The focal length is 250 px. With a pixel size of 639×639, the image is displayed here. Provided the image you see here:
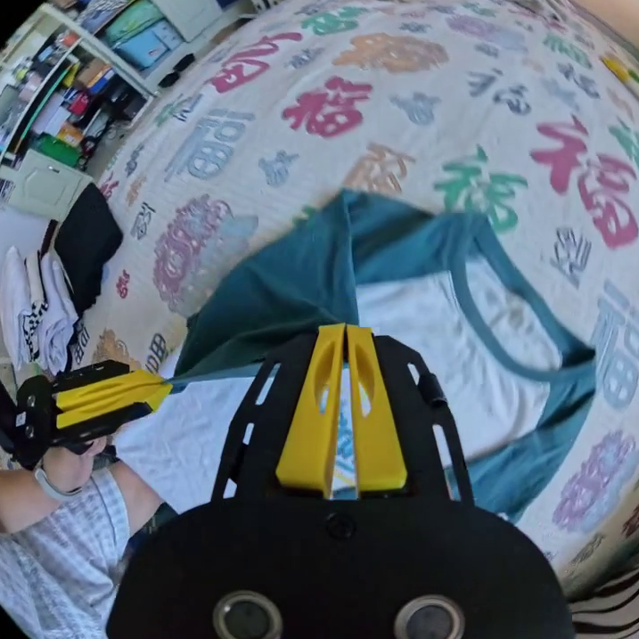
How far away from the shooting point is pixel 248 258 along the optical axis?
0.273 meters

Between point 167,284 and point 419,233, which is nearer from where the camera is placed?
point 419,233

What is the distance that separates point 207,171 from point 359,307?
291mm

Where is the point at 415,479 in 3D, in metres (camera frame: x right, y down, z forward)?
(0.024, 0.041, 0.053)

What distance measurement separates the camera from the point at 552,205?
0.182m

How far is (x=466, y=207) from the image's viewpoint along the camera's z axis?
0.210 meters

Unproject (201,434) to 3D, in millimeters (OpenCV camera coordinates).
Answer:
(-153, 143, 284)

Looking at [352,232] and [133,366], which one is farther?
[133,366]

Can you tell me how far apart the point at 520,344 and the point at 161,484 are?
1.705ft

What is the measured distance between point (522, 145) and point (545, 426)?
31.9 cm

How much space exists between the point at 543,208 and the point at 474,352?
180mm

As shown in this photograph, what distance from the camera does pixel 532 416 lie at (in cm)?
17.9

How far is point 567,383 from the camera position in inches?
6.66

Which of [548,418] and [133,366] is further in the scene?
[133,366]

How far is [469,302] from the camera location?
0.667 ft

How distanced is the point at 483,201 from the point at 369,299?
0.516 ft

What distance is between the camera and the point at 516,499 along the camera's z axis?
17.2 cm

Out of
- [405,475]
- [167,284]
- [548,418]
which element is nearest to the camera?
[405,475]

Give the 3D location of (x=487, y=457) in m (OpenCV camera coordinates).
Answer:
(0.163, 0.136, 0.189)

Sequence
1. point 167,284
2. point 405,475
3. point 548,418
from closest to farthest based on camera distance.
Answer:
1. point 405,475
2. point 548,418
3. point 167,284

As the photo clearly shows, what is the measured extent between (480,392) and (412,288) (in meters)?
0.119

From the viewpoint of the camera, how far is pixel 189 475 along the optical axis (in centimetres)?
29.0

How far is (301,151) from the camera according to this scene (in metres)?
0.269
